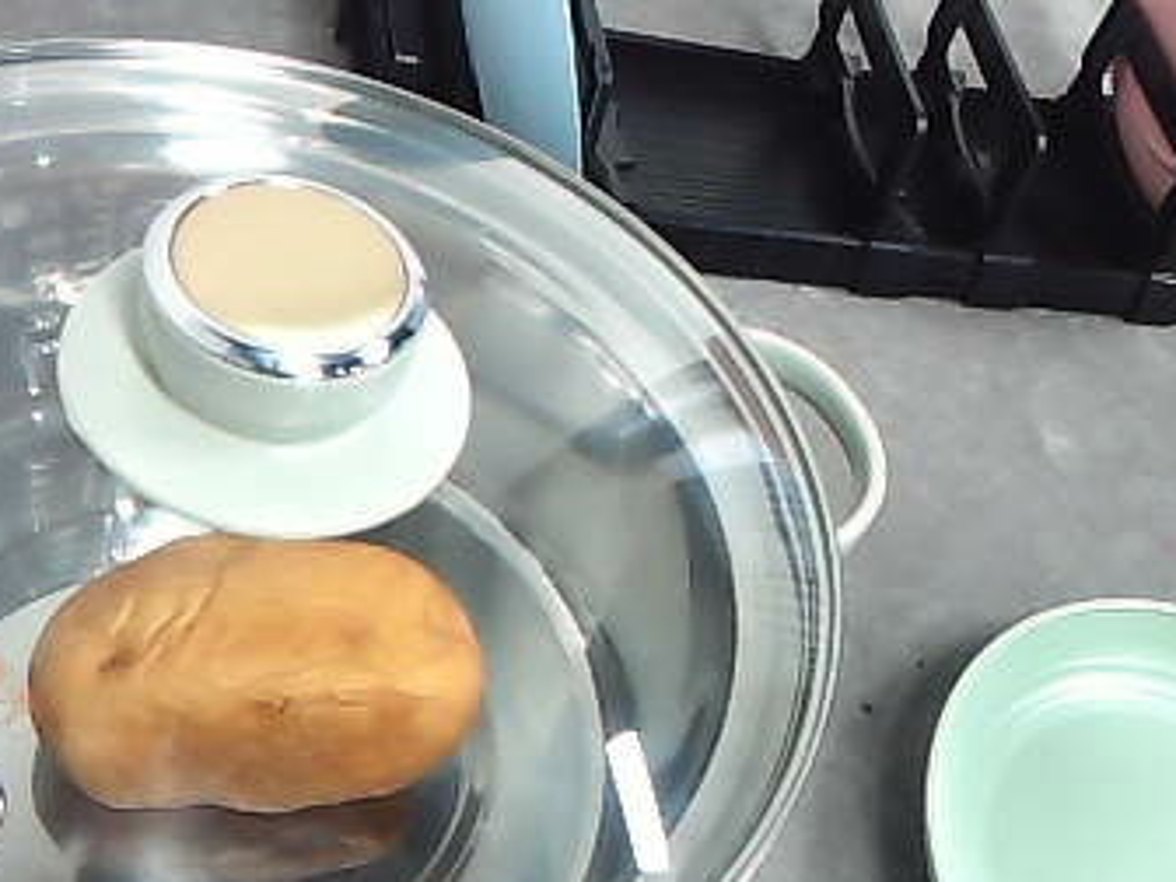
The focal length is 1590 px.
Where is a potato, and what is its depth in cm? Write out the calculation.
Position in the image: (246, 673)
Endpoints: (33, 667), (481, 680)
Apparent size = √((481 - 33)² + (680 - 667)²) = 448 px
Actual size ≈ 9.2 cm
Distance from the camera = focal length × actual size / apparent size = 1590 × 9.2 / 448 = 32.7 cm
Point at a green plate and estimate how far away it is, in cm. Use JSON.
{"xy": [1149, 768], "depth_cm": 52.5}
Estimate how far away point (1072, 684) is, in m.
0.530
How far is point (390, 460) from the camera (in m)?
0.276
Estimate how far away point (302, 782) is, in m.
0.344
